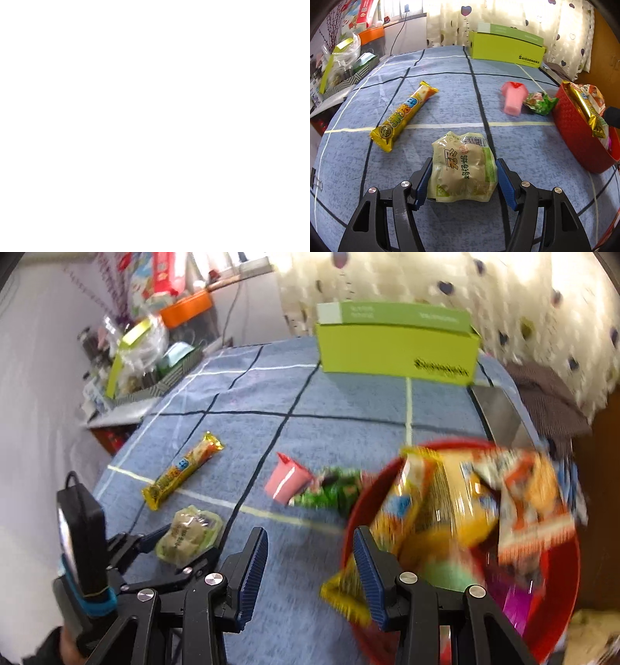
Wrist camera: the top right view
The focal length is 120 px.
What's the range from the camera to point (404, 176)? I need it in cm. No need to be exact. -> 11 centimetres
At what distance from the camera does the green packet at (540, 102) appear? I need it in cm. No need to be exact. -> 15 centimetres
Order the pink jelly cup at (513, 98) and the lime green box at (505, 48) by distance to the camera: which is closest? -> the pink jelly cup
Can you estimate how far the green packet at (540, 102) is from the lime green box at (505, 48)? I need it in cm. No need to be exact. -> 27 centimetres
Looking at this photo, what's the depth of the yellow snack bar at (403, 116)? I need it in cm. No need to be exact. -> 14 centimetres
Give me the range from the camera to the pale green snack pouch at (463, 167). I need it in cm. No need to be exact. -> 10 centimetres
